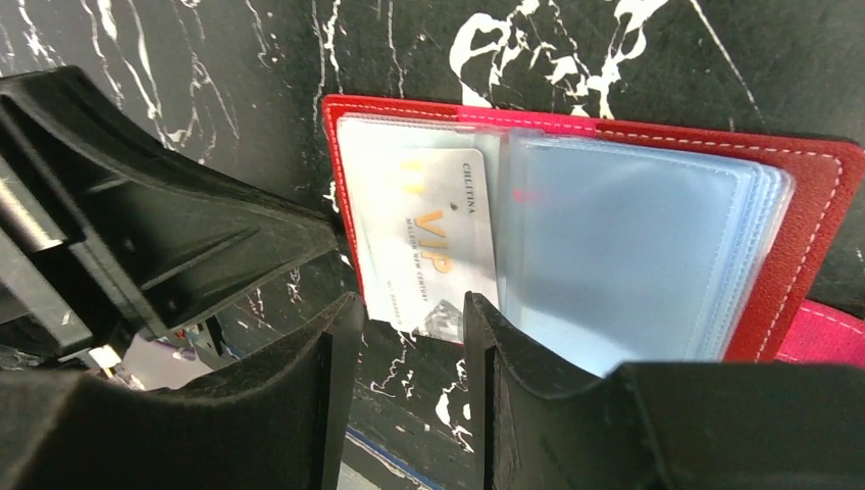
Q1. What's the camera's distance to the red cover @ x=824, y=163?
Options: 8.5 inches | 1.8 inches | 3.9 inches
A1. 3.9 inches

Q2. Current distance from fingertips to the pale credit card @ x=427, y=232?
Options: 2.7 inches | 1.8 inches | 1.2 inches
A2. 1.2 inches

Q3. In image terms, is the red cover @ x=824, y=163 left of the end effector?
Options: No | Yes
A3. No

